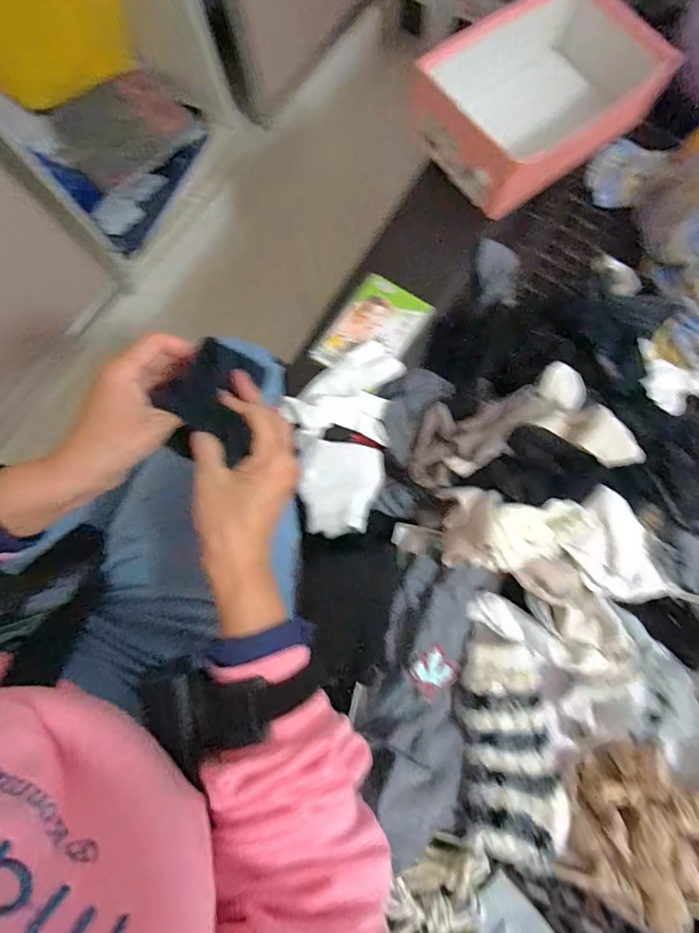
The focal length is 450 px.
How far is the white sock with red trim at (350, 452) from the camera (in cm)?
49.3
